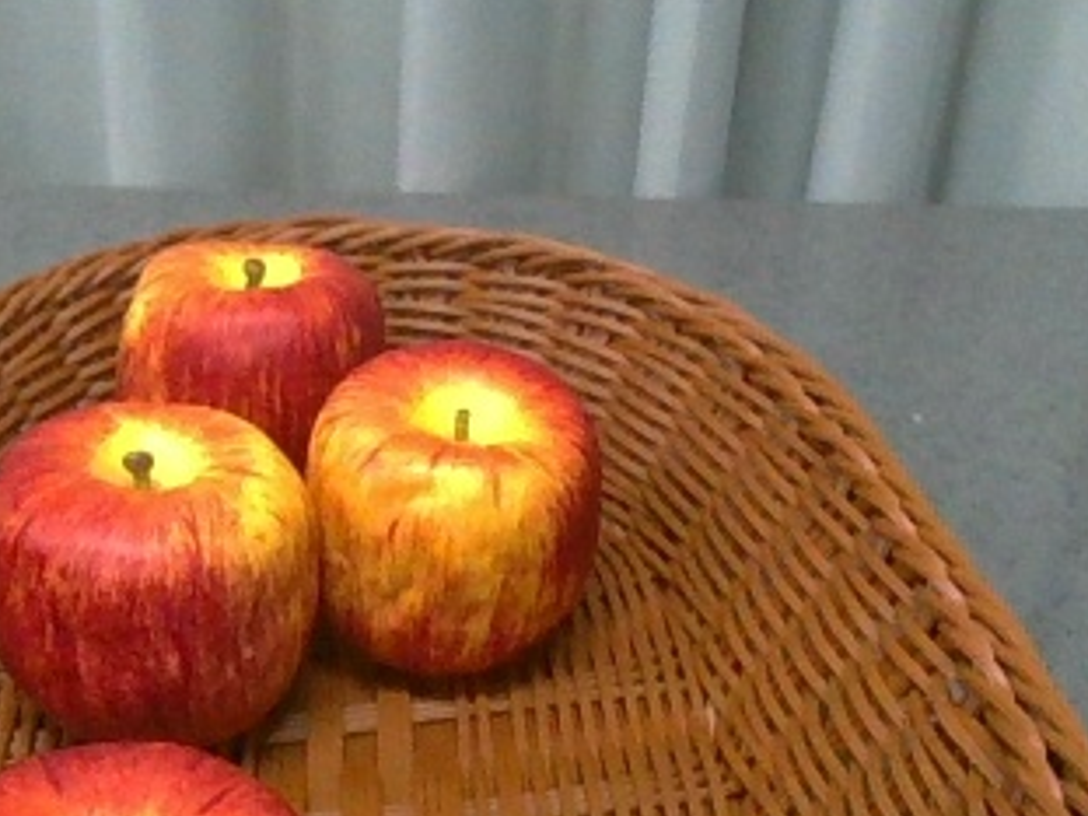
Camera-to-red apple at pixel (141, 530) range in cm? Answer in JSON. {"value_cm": 26.4}
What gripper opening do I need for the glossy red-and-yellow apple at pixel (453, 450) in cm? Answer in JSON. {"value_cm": 6.0}
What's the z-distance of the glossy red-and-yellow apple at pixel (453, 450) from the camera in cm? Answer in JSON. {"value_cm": 29.3}
